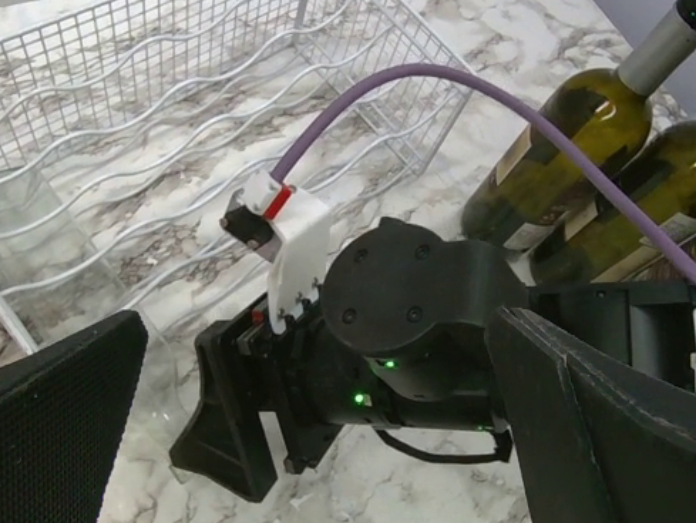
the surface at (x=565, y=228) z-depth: 529 mm
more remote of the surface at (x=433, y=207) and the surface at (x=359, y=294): The surface at (x=433, y=207)
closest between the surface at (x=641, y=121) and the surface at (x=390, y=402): The surface at (x=390, y=402)
